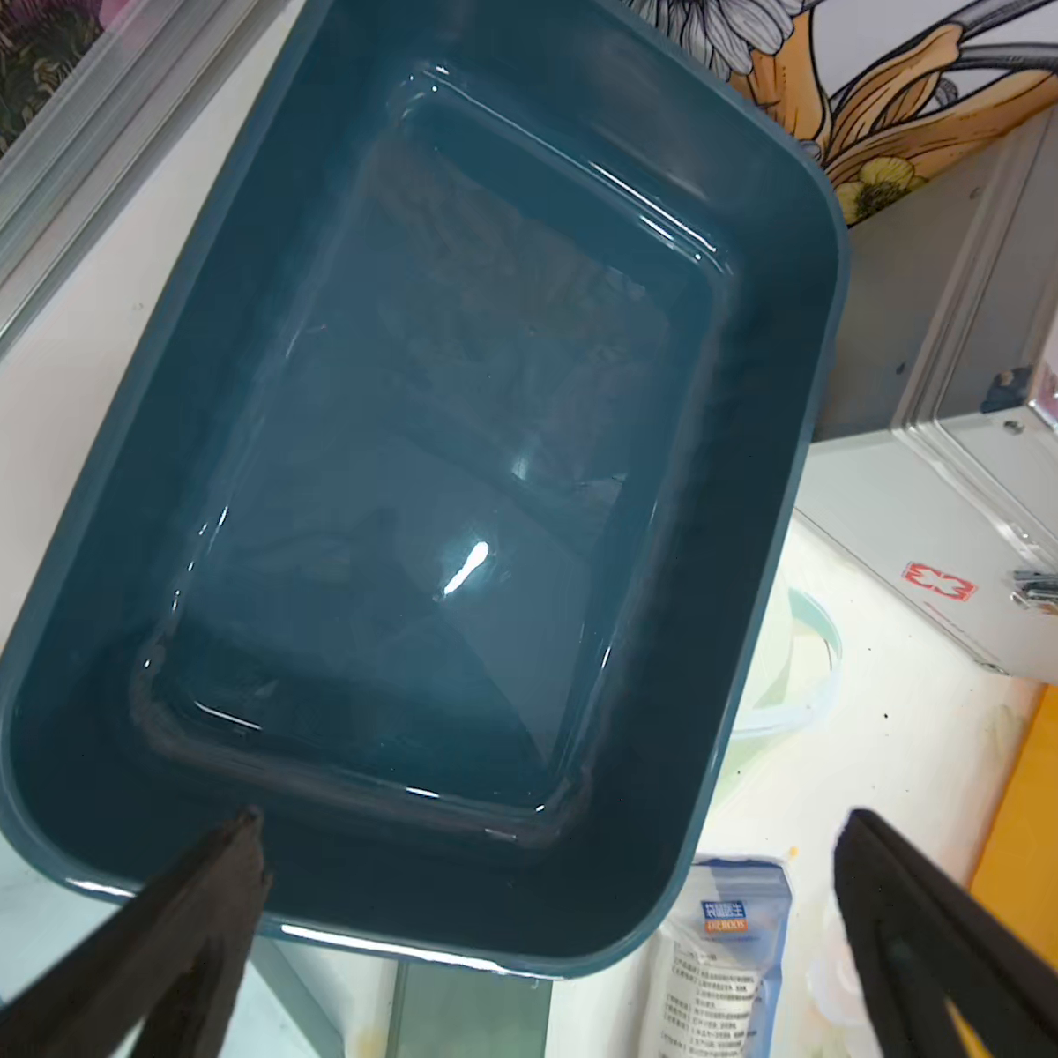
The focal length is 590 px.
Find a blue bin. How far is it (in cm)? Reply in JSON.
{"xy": [395, 604], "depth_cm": 27.4}
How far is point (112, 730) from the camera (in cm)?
22.4
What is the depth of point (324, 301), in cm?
26.8
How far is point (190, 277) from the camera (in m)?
0.19
